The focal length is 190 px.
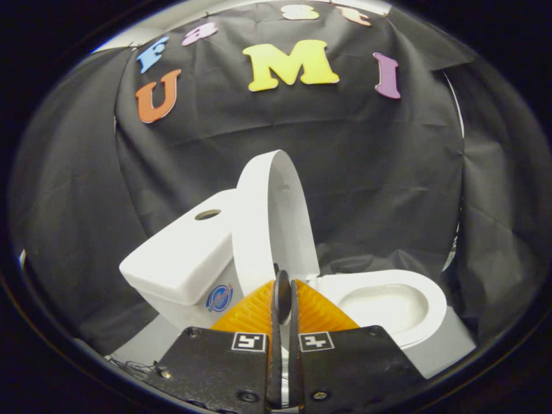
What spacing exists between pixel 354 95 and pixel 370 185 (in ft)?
1.75

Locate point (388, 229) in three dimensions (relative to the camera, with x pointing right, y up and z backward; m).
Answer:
(0.660, -0.149, -0.941)

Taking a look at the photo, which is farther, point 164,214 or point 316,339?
point 164,214

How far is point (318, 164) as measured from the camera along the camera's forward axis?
843mm

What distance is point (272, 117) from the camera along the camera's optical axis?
0.74 meters

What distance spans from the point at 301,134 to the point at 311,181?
273mm

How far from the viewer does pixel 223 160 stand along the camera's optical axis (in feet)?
2.79

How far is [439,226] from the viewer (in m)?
0.76

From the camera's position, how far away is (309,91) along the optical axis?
658mm

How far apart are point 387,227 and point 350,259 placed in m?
0.33

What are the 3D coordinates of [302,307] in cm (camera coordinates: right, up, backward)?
(1.5, -6.9, -9.4)

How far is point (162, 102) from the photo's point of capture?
704mm

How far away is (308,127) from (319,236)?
690 mm

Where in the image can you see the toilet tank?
(183, 261)

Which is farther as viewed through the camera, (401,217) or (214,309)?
(401,217)

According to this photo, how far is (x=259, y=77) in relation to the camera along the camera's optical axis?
25.03 inches

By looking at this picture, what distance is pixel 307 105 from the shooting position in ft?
2.29

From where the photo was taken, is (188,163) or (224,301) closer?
(224,301)
